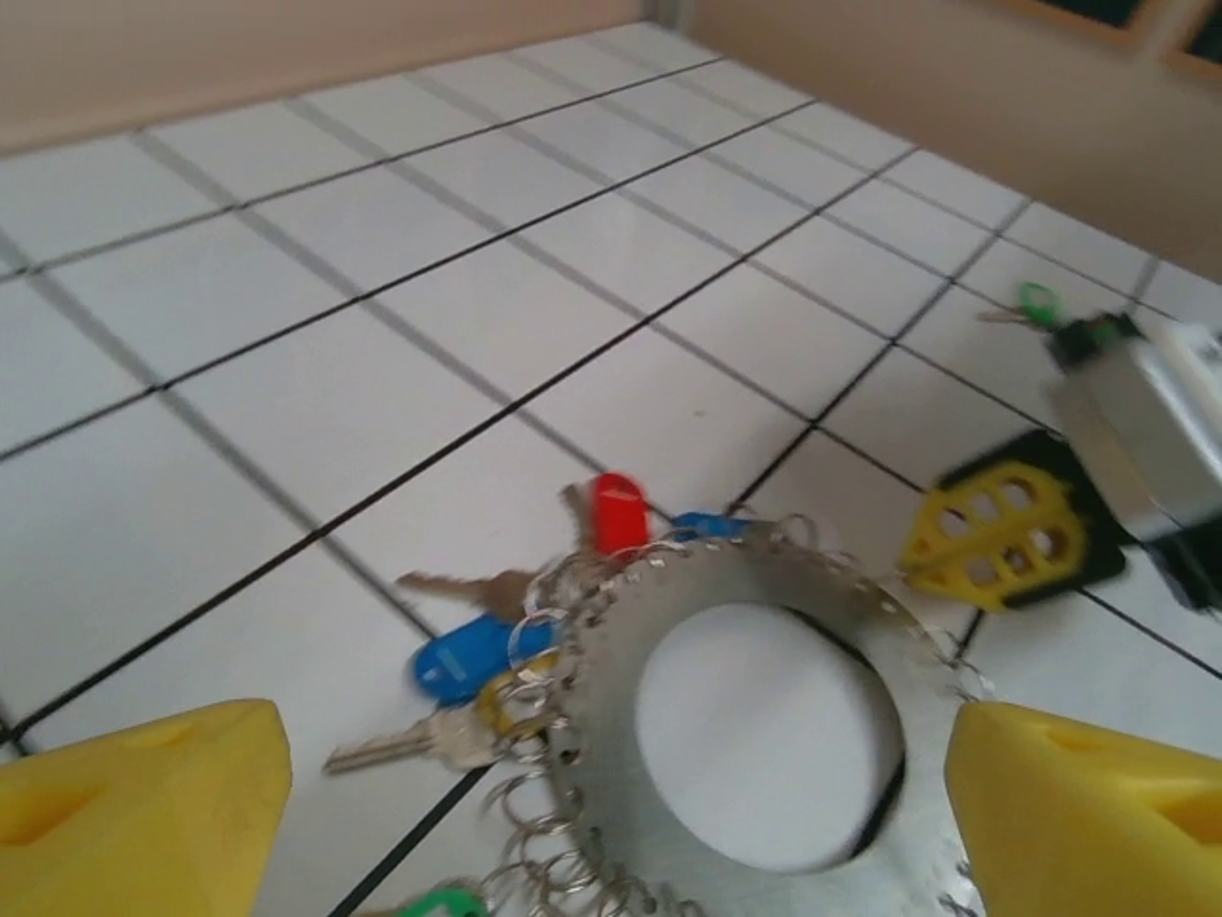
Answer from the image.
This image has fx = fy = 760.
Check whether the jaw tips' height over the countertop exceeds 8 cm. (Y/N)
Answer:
Y.
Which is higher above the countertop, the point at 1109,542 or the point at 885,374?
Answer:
The point at 1109,542.
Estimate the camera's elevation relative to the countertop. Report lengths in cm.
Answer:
~22.5 cm.
